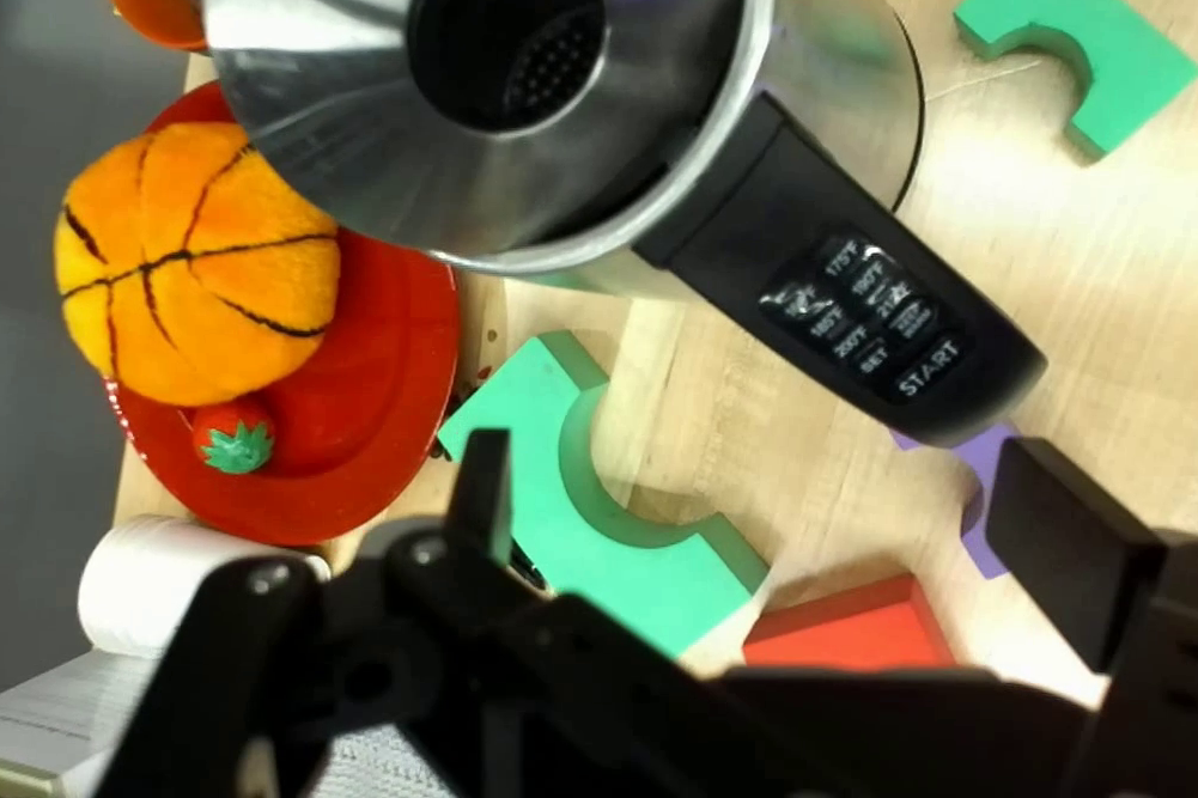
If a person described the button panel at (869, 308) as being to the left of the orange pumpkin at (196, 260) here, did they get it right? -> no
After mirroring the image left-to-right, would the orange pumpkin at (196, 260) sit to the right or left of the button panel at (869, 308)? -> right
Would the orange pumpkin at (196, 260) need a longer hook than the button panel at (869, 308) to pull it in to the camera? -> yes
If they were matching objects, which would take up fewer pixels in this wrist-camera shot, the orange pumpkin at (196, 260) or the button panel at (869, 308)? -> the orange pumpkin
